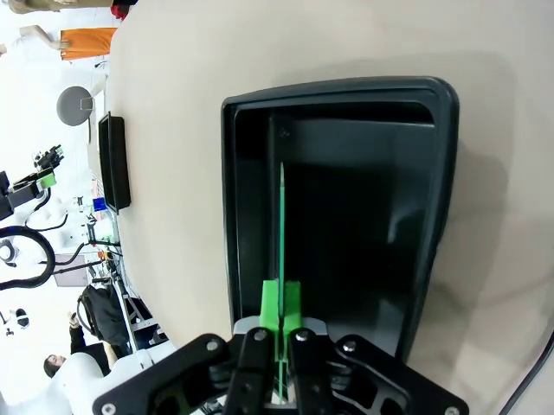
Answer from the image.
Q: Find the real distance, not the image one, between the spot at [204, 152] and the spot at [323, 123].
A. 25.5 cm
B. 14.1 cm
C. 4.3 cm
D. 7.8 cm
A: B
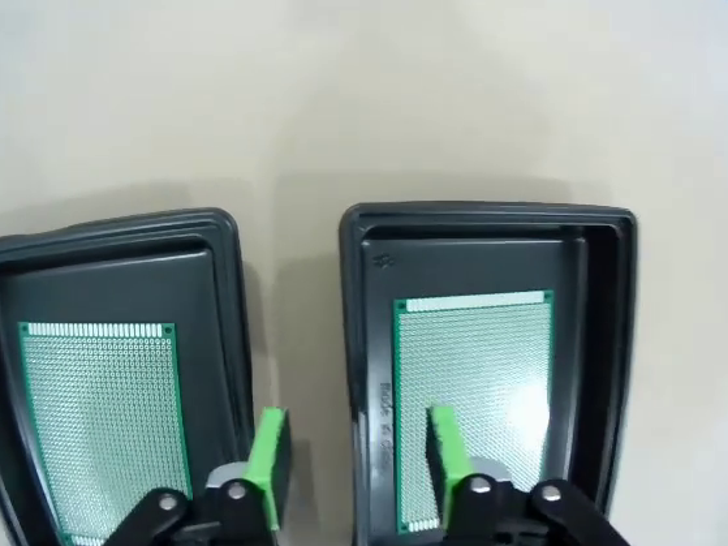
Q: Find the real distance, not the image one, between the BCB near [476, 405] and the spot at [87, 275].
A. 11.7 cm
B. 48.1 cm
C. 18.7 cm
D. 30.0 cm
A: C
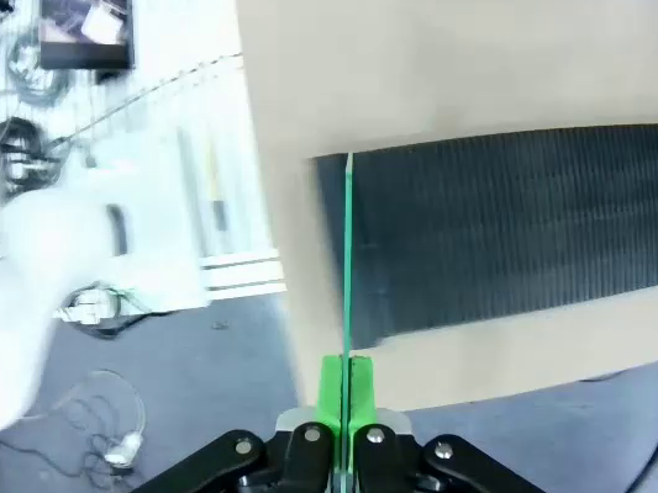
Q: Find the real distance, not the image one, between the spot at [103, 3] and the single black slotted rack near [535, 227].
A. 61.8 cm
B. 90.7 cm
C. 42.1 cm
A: A
